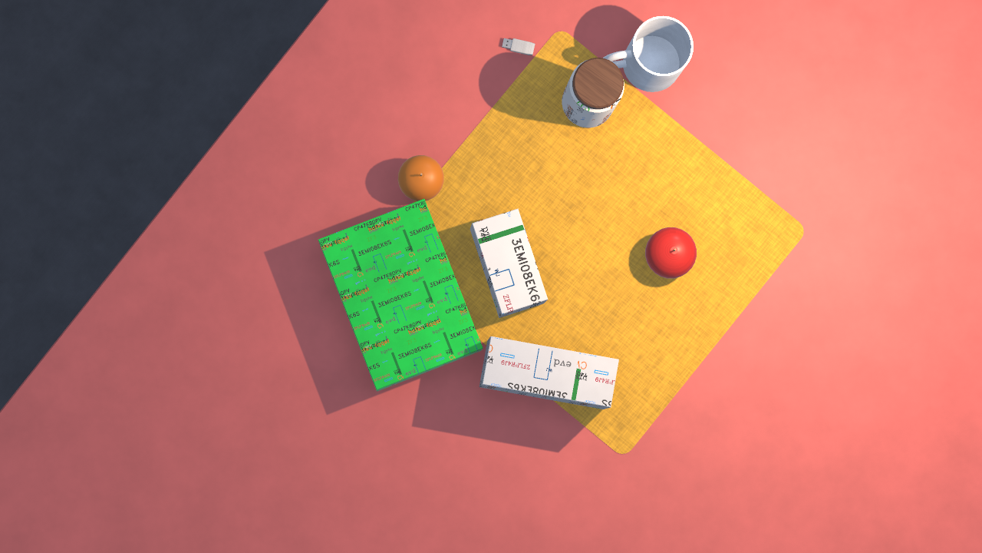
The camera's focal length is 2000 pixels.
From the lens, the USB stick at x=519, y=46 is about 266 cm away.
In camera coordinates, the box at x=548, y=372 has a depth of 253 cm.
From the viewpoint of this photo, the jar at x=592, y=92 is 252 cm away.
